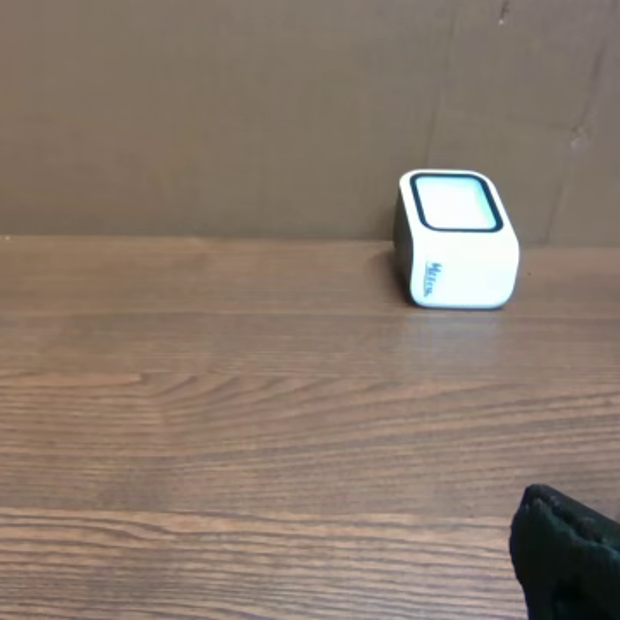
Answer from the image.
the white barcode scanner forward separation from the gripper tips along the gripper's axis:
0.38m
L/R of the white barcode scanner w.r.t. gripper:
right
